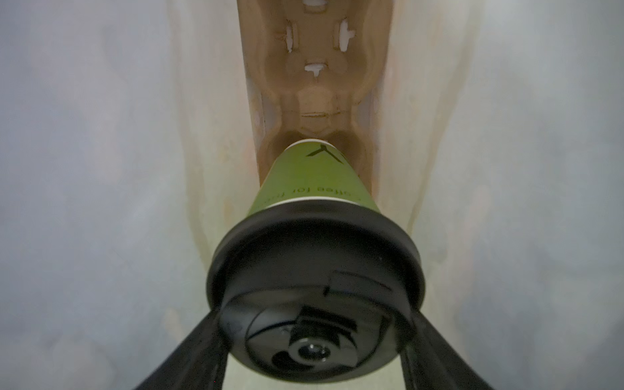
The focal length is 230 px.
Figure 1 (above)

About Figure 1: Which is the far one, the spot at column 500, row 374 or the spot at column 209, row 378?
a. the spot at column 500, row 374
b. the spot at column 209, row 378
a
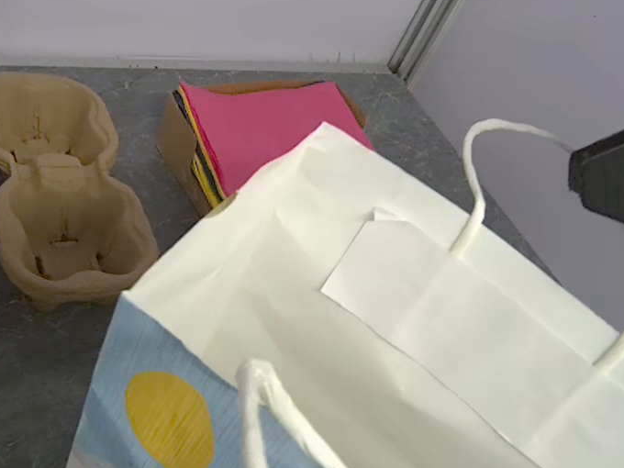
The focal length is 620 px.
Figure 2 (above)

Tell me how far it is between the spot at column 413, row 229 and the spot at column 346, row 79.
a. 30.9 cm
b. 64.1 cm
b
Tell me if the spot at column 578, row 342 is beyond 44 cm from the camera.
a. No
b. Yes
a
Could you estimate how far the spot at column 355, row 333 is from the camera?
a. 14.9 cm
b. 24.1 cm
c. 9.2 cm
b
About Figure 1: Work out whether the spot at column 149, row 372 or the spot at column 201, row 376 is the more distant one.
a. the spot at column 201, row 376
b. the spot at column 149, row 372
b
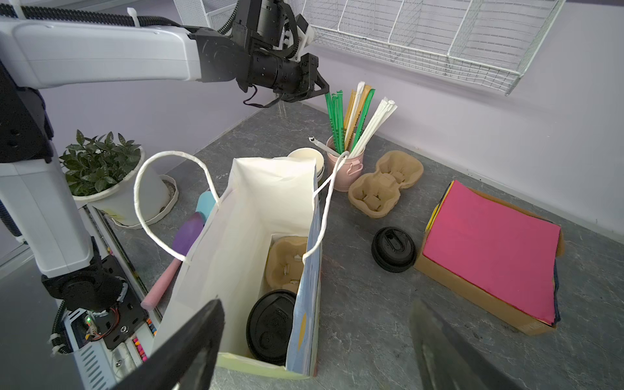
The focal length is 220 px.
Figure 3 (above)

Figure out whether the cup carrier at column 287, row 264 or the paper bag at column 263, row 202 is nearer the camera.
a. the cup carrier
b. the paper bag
b
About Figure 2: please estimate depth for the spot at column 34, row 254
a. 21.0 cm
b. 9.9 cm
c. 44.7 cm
c
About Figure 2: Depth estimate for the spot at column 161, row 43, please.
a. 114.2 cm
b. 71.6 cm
b
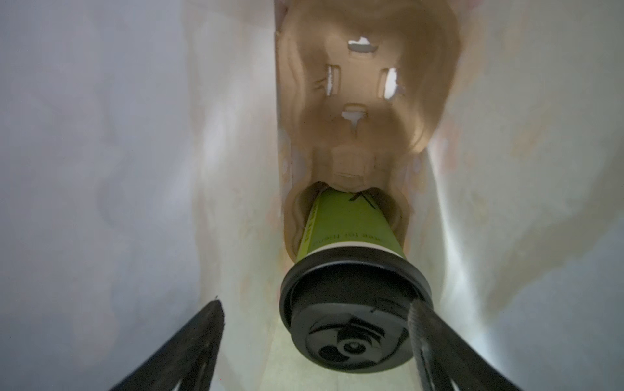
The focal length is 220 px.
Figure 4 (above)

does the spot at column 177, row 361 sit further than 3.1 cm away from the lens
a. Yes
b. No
a
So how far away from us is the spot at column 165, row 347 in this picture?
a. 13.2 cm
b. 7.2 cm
b
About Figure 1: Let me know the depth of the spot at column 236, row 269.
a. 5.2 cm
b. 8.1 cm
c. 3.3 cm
b
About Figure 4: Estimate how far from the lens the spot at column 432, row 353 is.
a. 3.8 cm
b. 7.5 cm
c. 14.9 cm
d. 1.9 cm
b
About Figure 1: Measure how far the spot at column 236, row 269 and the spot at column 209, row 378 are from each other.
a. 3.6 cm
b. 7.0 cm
a
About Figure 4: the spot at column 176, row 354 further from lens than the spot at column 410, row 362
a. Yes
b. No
b
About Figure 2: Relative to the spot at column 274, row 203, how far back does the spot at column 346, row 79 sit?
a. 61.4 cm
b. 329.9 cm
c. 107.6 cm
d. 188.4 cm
a
